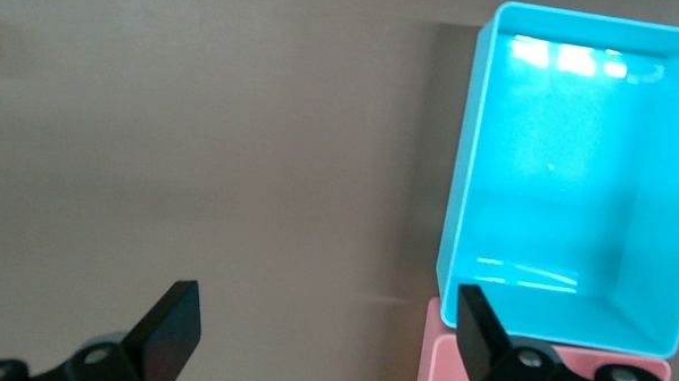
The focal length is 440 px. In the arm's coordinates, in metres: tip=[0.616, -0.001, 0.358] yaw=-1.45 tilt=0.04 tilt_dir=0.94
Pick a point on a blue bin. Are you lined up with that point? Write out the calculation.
Blue bin: at (563, 190)
Going straight down, the gripper lands at: (357, 156)
Error right in the picture ≈ 0.247 m
Error up in the picture ≈ -0.043 m
Picture right, in the arm's axes = (cos(yaw), sin(yaw)) = (cos(-1.45), sin(-1.45)) = (0.121, -0.993)
Picture up, in the arm's axes = (-sin(yaw), cos(yaw)) = (0.993, 0.121)
Move = error right × picture right + error up × picture up = 0.247 × (0.121, -0.993) + (-0.043) × (0.993, 0.121) = (-0.013, -0.250) m
Goal = tip + move = (0.616, -0.001) + (-0.013, -0.250) = (0.603, -0.251) m
Length of the move = √((-0.013)² + (-0.250)²) = 0.250 m
Lined up (within 0.02 m)? 0.250 ≥ 0.02, so no
